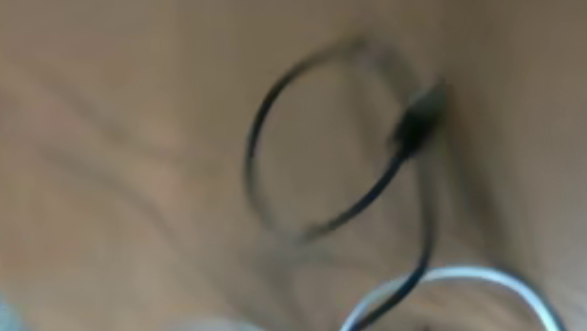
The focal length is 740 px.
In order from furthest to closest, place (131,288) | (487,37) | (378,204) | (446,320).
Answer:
(131,288)
(378,204)
(446,320)
(487,37)

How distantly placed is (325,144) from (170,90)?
158mm

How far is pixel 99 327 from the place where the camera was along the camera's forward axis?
2.092ft

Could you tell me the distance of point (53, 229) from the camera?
2.262 feet

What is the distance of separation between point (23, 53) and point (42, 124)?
0.218 feet

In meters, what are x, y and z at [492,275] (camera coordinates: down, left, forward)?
(0.047, -0.085, 0.307)

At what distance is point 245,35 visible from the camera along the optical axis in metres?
0.436

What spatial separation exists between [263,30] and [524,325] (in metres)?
0.218

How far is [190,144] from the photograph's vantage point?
0.495 metres

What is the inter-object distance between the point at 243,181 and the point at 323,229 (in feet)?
0.245

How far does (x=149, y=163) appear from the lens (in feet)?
1.778

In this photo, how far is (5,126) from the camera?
0.757m

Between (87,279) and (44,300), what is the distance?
107 mm

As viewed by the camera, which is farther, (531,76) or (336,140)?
(336,140)

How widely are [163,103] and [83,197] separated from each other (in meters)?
0.158

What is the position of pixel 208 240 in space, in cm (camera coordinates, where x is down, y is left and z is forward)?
(4.8, 5.1, 48.9)

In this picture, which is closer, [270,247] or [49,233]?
[270,247]

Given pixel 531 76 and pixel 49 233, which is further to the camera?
pixel 49 233

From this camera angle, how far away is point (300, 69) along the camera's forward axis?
400 mm

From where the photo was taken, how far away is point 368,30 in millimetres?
356

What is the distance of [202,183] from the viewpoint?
19.27 inches

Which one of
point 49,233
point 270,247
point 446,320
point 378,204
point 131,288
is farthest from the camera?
point 49,233

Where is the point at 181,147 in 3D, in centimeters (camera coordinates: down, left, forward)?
(-1.1, 6.9, 50.3)
